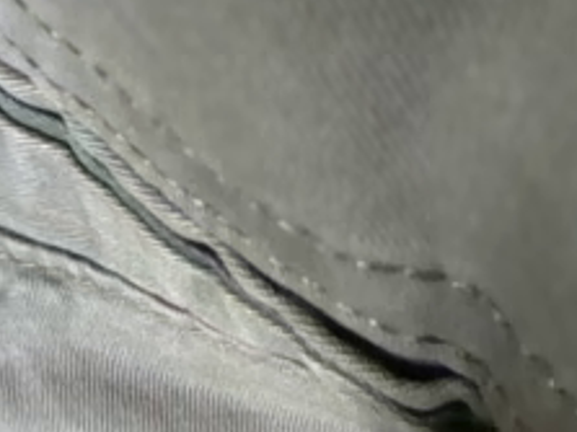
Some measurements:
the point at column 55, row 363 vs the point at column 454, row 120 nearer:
the point at column 454, row 120
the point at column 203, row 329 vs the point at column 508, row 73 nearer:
the point at column 508, row 73
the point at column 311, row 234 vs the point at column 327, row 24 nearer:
the point at column 327, row 24
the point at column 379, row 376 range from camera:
95 millimetres
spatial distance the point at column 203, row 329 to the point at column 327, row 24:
50 millimetres
